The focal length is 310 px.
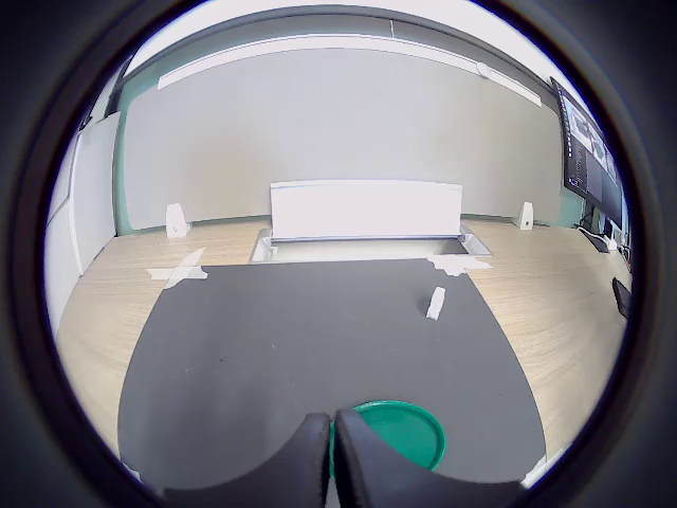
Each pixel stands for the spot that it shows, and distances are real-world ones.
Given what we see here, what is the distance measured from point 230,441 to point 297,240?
35.5 cm

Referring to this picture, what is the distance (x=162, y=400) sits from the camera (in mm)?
175

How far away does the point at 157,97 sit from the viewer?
0.315m

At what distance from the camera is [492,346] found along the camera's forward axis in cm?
24.4

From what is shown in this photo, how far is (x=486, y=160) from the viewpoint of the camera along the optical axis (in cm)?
43.7

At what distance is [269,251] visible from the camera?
1.427ft

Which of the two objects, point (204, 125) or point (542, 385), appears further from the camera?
point (204, 125)

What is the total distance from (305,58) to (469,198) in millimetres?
369

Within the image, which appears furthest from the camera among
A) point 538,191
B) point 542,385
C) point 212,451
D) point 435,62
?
point 538,191

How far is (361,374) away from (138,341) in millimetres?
242

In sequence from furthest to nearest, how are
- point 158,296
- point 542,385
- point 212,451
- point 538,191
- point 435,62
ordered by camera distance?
1. point 538,191
2. point 435,62
3. point 158,296
4. point 542,385
5. point 212,451

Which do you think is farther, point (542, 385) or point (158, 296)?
point (158, 296)

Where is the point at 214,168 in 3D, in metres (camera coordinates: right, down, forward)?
(-0.205, -0.151, 0.417)

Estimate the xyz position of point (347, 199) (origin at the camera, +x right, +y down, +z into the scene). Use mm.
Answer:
(9, -95, 452)

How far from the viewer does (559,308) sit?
27.9 centimetres

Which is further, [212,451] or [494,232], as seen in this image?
[494,232]

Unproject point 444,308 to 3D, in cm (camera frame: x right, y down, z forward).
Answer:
(10.9, 4.9, 29.9)

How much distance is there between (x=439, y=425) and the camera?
17.0 centimetres

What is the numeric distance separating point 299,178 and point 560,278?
46.0 centimetres

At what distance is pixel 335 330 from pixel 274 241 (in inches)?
9.31

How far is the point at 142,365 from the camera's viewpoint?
0.203 metres

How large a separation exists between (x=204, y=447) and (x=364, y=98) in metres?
0.470

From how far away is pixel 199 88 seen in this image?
332 millimetres
